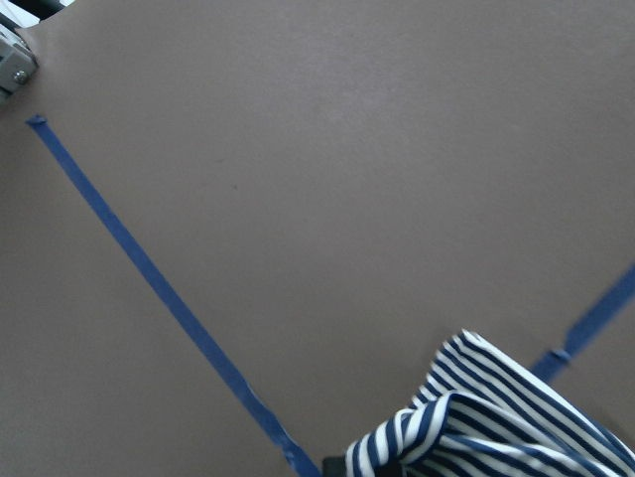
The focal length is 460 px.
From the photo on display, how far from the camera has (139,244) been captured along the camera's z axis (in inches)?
11.56

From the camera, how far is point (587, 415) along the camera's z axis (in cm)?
21.1

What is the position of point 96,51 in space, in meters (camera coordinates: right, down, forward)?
(-0.165, -0.138, 0.341)

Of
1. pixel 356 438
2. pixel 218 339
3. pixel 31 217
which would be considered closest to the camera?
pixel 356 438

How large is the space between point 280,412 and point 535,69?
0.235m

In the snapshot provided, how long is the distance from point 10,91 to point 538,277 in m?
0.378

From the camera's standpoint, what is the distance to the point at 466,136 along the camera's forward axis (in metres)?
0.256

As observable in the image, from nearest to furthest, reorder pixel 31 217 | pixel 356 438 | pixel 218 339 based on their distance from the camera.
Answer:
pixel 356 438, pixel 218 339, pixel 31 217

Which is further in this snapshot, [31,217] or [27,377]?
[31,217]

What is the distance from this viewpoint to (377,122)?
0.271 meters

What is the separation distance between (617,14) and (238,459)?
317 millimetres

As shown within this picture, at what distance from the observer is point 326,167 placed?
0.895 ft

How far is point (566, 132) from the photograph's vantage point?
0.242 metres

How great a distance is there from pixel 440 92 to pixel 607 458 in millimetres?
199

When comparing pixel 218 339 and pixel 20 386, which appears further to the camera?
pixel 20 386

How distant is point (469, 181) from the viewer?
0.249m

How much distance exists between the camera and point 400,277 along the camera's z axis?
0.247 metres

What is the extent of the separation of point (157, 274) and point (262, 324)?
77 millimetres

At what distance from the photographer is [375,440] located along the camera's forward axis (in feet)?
0.616

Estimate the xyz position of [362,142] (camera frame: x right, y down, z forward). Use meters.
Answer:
(0.026, -0.056, 0.271)

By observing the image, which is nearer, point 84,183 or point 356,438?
point 356,438

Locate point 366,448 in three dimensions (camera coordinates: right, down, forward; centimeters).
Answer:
(1.9, 8.6, 18.7)

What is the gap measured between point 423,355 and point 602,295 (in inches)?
3.57
